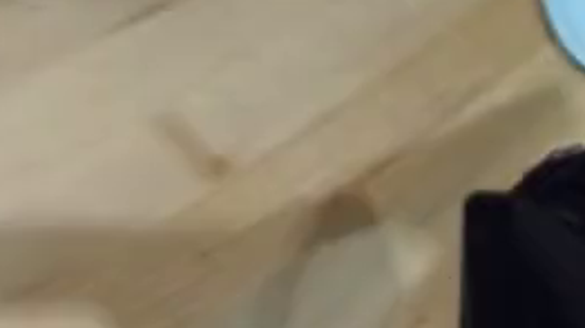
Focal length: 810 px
### Tell me how far into the scene the spot at (63, 282) sits, measured from the camera.
38.4 centimetres

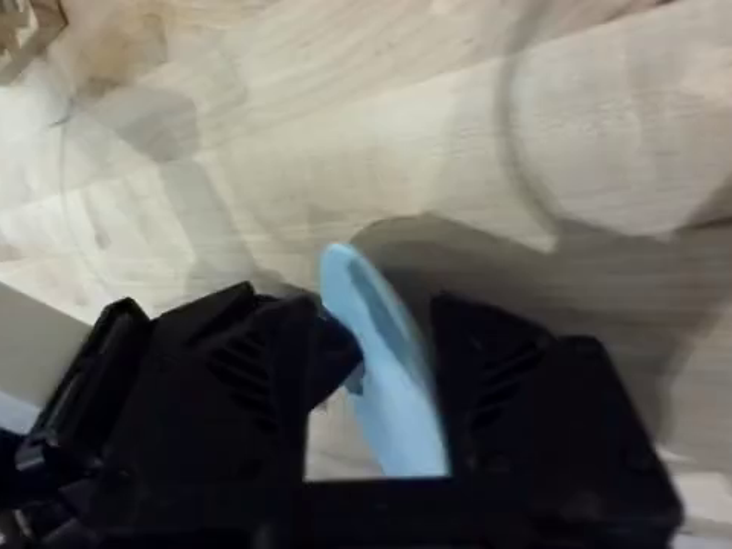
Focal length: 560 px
### Tell me how far into the scene the spot at (430, 118) sits, measured from the camera.
19.5 centimetres

